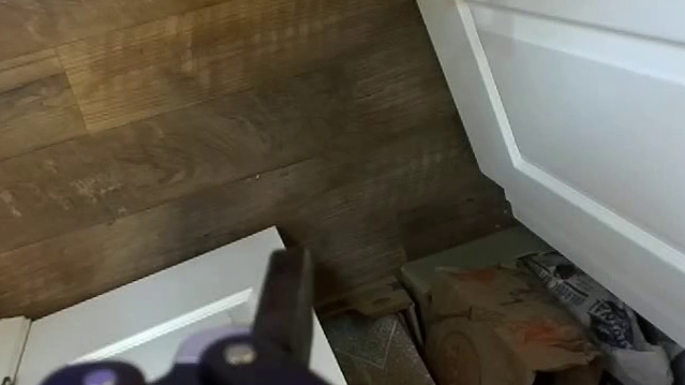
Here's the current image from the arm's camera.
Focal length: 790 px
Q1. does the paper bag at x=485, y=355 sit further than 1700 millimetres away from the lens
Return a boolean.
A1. false

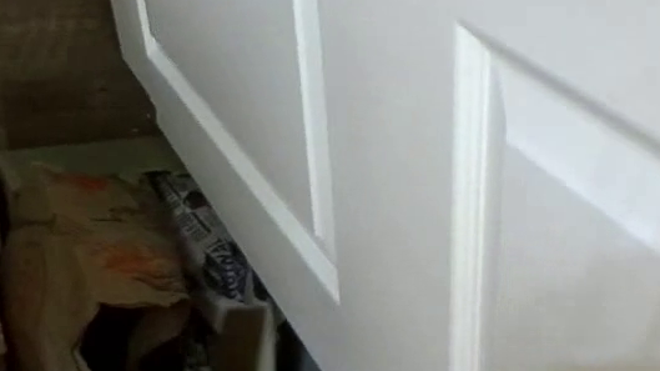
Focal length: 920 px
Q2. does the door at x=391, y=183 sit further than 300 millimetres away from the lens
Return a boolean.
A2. true

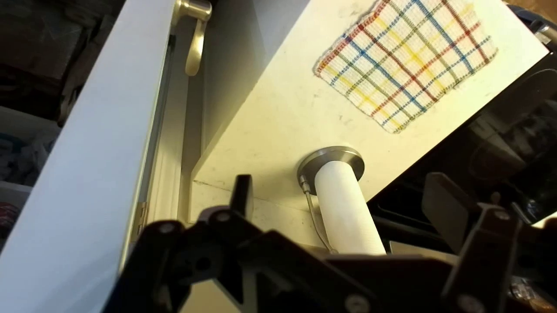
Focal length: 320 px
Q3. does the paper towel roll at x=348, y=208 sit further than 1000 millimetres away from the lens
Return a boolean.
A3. false

